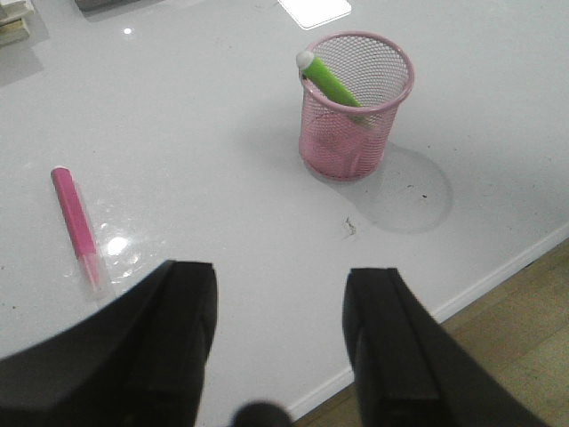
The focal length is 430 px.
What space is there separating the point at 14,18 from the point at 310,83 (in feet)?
1.24

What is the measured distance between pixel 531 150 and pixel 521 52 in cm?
13.9

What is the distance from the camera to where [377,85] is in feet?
1.24

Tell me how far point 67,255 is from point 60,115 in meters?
0.16

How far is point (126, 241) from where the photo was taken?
37.2 centimetres

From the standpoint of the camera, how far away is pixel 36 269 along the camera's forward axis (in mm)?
360

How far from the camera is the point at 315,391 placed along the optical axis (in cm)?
31.1

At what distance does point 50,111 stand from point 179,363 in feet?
1.46

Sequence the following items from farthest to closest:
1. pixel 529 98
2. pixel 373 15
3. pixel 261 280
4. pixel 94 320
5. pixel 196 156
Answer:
pixel 373 15 → pixel 529 98 → pixel 196 156 → pixel 261 280 → pixel 94 320

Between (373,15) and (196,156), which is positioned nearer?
(196,156)

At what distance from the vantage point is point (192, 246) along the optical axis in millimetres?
370

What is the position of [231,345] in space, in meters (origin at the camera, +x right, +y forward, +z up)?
(-0.040, 0.328, -0.114)

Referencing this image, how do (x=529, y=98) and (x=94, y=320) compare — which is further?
(x=529, y=98)

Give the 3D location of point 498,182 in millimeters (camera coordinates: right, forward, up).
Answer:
(195, 403, 10)

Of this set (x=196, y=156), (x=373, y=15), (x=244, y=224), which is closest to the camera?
(x=244, y=224)

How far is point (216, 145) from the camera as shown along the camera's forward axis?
42.6cm

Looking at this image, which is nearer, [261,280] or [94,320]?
[94,320]

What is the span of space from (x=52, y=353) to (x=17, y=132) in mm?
437

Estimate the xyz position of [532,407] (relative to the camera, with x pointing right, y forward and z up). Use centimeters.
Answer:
(52.9, 94.0, -45.9)

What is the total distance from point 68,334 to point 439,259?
0.33m

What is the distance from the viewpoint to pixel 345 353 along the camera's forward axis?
0.33 metres

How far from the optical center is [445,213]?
0.39 metres

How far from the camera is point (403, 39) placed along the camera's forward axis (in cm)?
50.4
